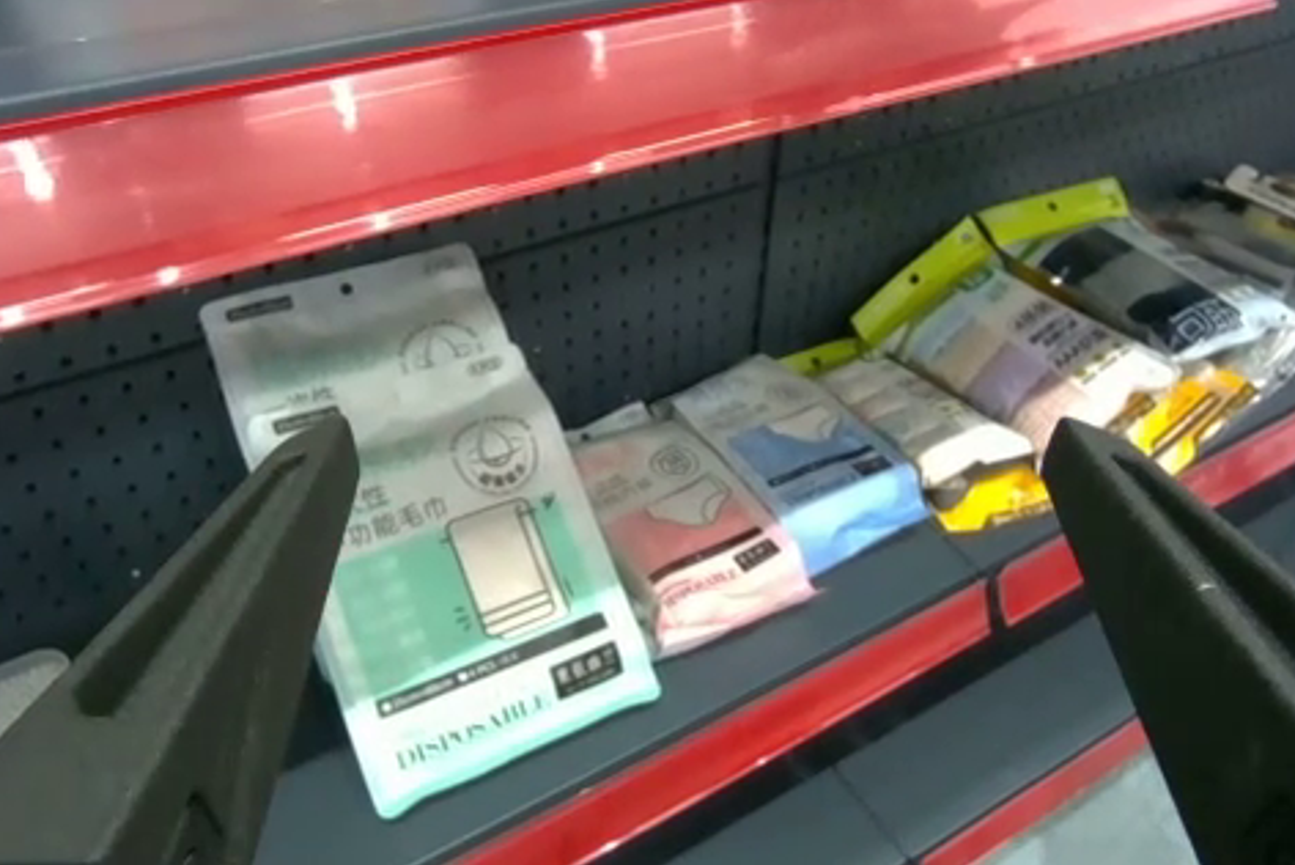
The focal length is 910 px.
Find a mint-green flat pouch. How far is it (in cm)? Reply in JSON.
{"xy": [448, 567], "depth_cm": 53.4}
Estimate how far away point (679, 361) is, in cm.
77.0
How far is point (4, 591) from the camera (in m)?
0.58
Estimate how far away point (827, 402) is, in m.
0.71
